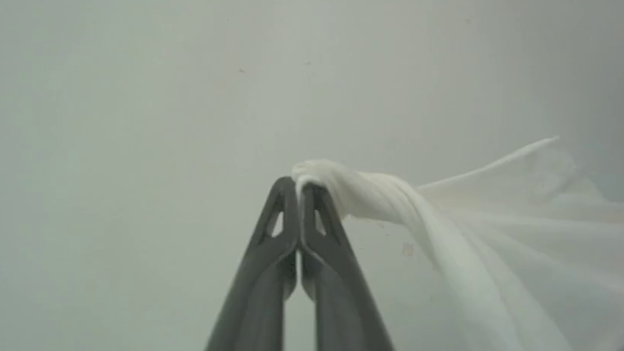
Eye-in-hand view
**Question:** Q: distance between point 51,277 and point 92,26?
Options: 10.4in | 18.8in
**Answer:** 10.4in

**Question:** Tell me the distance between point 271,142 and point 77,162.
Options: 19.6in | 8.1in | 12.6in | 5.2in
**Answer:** 8.1in

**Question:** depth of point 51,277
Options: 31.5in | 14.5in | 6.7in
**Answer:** 14.5in

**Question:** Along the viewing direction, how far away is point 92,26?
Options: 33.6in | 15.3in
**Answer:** 15.3in

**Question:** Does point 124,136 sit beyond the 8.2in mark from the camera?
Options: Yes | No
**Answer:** Yes

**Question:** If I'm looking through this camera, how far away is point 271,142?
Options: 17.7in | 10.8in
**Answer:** 17.7in

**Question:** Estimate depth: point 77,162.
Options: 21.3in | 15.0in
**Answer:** 15.0in

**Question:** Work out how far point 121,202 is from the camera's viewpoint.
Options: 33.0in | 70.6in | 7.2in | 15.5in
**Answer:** 15.5in

